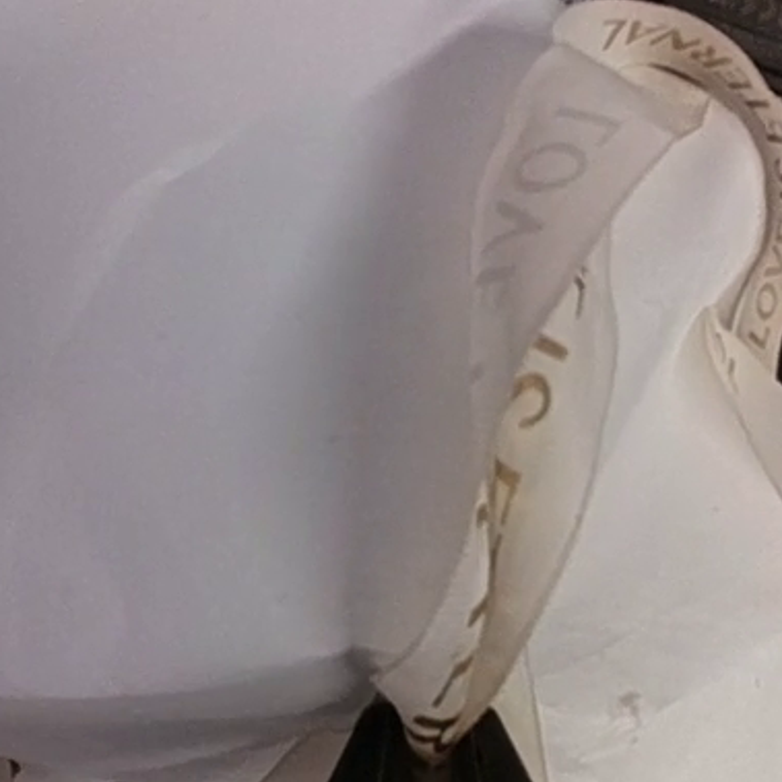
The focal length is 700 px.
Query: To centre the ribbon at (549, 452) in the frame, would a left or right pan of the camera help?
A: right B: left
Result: A
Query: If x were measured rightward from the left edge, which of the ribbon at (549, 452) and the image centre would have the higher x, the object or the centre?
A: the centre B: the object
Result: B
